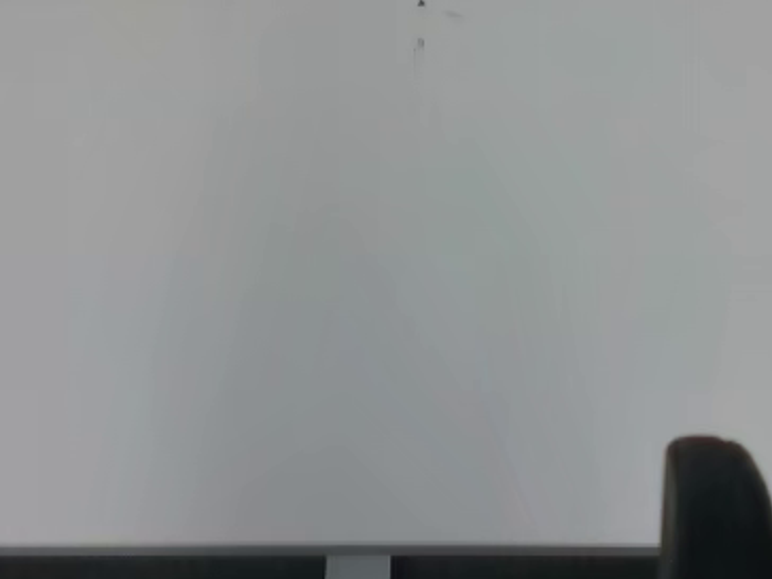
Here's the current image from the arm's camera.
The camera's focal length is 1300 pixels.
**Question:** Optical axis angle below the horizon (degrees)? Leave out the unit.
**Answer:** 66

